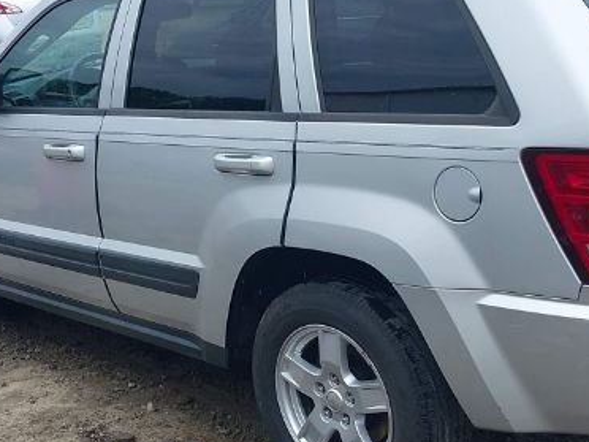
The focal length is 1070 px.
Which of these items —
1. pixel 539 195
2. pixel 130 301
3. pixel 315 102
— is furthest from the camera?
pixel 130 301

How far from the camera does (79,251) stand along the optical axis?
14.2 feet

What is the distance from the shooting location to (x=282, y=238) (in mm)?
3419

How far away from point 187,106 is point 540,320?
1587 mm

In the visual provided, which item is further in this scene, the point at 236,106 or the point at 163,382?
the point at 163,382

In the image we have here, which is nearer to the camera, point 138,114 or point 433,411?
point 433,411

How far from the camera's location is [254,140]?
356 cm

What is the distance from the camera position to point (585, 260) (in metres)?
2.85

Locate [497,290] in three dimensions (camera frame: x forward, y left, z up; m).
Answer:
(2.97, -0.56, -0.19)

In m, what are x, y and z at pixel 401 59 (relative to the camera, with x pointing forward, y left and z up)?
(3.25, -0.32, 0.49)

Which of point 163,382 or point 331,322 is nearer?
point 331,322

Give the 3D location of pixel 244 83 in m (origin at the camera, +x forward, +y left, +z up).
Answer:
(3.70, 0.17, 0.48)

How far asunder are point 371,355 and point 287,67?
984 mm

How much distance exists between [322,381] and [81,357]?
1944 mm

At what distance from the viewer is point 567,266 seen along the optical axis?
113 inches

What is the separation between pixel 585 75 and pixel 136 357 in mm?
2869

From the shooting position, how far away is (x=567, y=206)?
2.84 meters

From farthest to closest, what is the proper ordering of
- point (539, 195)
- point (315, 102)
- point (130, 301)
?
point (130, 301) → point (315, 102) → point (539, 195)

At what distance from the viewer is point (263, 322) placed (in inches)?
143

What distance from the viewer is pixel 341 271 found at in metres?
3.45

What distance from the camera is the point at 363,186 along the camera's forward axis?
3.23m

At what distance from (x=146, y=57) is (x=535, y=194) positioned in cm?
181

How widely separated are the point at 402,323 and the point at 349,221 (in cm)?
35
